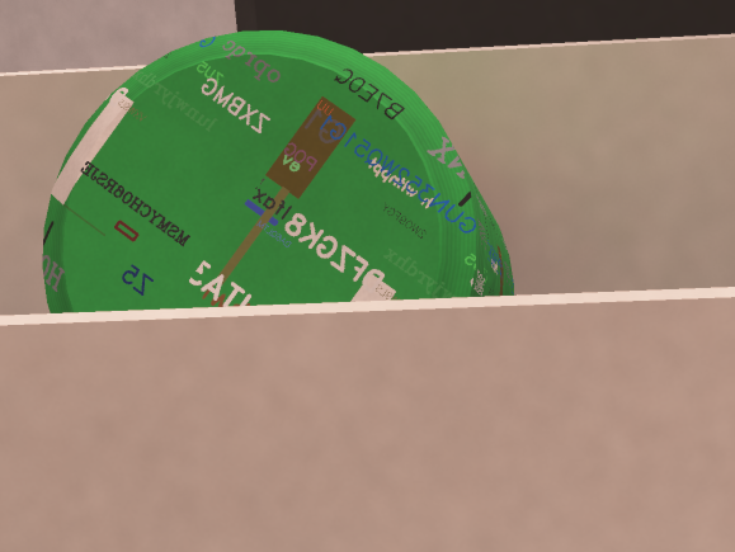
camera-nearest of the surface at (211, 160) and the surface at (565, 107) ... The surface at (211, 160).
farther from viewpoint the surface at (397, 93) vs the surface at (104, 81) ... The surface at (104, 81).
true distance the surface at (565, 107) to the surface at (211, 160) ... 13.3 centimeters.
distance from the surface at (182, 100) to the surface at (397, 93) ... 3.9 centimeters.
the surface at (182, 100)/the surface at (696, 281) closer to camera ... The surface at (182, 100).
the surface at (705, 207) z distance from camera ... 42.0 centimeters.
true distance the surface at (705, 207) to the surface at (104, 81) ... 15.1 centimeters.
